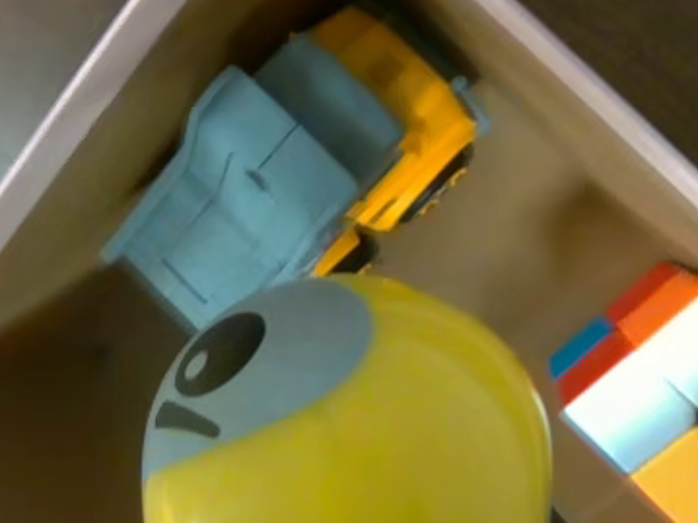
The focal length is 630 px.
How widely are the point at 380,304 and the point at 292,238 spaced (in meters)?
0.088

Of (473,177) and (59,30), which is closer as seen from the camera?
(473,177)

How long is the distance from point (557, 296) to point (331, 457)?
0.175 meters

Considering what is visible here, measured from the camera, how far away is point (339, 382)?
0.061 m

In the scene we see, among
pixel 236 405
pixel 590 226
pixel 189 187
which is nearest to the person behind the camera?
pixel 236 405

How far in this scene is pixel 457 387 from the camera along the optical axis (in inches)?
2.51

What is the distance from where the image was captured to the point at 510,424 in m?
0.065

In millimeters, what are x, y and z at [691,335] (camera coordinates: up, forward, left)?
(-19, 161, -86)

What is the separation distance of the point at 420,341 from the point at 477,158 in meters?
0.159

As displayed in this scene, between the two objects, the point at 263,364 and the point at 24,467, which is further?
the point at 24,467

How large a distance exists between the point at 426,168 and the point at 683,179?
75 mm

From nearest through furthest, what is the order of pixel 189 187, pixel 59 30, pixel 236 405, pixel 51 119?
pixel 236 405, pixel 51 119, pixel 189 187, pixel 59 30

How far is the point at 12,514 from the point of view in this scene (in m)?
0.176

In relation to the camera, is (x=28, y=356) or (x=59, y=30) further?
(x=59, y=30)

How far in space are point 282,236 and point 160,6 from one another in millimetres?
61

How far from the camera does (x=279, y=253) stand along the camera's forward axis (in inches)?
6.42

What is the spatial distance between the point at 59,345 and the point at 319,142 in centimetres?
13.6

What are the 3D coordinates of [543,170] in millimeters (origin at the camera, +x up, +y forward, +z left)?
(30, 211, -64)

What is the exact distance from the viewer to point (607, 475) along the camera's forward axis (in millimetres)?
216

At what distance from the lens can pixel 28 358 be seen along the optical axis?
216 mm

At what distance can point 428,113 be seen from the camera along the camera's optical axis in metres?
0.175

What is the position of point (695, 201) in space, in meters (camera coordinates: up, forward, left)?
(0.011, 0.116, -0.063)

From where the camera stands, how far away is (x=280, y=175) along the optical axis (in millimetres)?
153
